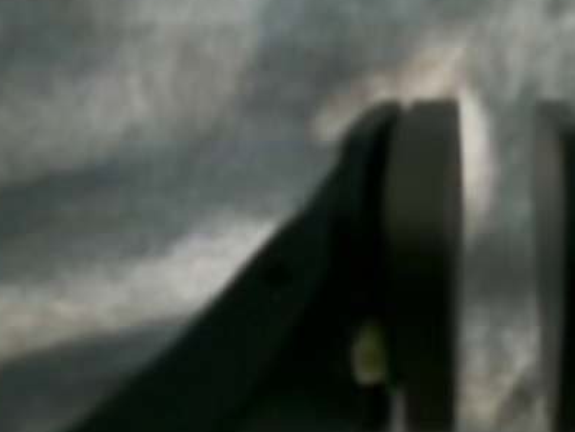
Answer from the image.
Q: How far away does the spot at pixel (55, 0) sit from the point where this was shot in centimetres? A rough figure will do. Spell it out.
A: Fifteen centimetres.
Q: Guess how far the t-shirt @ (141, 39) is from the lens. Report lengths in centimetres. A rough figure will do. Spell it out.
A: Fifteen centimetres.
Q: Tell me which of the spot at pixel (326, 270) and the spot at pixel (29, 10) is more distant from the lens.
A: The spot at pixel (29, 10).
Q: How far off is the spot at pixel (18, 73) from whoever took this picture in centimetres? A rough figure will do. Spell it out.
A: Fifteen centimetres.
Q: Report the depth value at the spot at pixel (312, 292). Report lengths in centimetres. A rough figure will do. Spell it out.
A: Eight centimetres.
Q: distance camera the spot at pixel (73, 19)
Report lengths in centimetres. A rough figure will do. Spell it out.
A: Fifteen centimetres.
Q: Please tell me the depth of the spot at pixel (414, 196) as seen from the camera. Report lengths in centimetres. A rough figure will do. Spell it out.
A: Nine centimetres.
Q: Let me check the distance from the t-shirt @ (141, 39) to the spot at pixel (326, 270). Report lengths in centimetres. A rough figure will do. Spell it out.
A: Eight centimetres.
